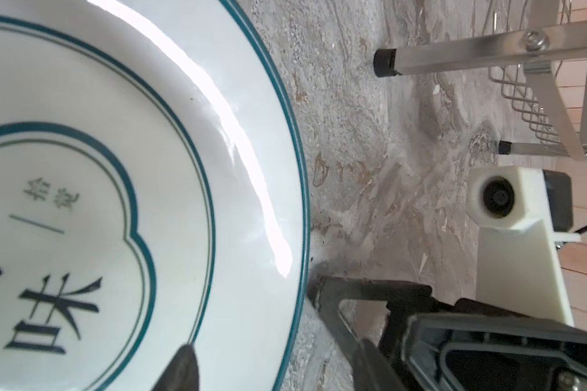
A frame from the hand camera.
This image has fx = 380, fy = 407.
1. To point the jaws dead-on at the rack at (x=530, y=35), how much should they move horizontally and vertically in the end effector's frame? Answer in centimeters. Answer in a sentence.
Aligning the claw with the rack at (x=530, y=35) in the end effector's frame takes 11.3cm right and 5.2cm up.
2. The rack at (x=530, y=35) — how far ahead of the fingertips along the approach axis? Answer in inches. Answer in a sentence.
The remaining forward travel before the fingers are even with the rack at (x=530, y=35) is 4.3in.
